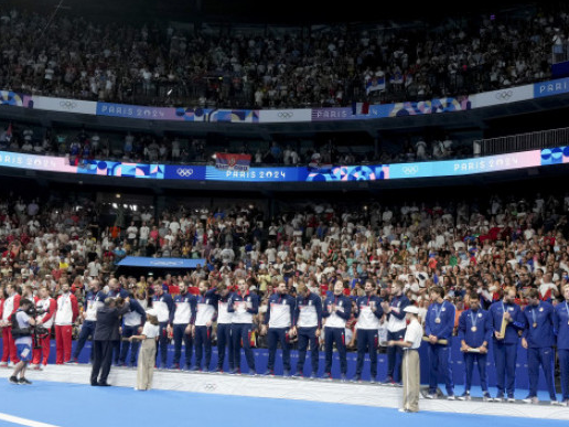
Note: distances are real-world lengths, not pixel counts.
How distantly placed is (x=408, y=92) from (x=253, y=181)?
8612 millimetres

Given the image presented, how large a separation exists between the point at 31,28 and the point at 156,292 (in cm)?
2641

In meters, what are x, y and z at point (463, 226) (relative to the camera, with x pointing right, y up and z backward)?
(7.48, -0.55, -27.57)

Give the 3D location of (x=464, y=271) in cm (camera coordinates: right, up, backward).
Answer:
(565, -183, -2065)

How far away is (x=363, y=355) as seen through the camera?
13.7m

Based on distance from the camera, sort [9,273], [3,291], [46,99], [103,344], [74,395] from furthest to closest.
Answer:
[46,99] → [9,273] → [3,291] → [103,344] → [74,395]

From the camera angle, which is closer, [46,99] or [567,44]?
[567,44]

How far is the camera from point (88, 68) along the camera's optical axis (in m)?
36.5

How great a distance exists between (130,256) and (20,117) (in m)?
10.8

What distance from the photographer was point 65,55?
36.9 meters

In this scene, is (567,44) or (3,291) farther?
(567,44)

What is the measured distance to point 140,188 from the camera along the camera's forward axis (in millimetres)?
37101

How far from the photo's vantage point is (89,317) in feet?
53.5

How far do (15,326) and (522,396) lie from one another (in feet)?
34.1

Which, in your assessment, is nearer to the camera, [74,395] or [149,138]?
[74,395]

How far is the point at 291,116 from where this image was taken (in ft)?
108

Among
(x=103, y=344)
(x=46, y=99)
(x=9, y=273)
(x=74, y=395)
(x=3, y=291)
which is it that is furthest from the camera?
(x=46, y=99)

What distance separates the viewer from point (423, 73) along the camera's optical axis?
3256cm

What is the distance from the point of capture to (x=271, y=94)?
113ft

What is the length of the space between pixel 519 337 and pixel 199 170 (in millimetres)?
22648

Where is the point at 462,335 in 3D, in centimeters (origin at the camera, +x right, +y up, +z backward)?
(344, -236, -1272)

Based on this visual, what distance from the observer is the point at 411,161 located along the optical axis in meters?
30.4

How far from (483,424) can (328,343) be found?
5.54 meters
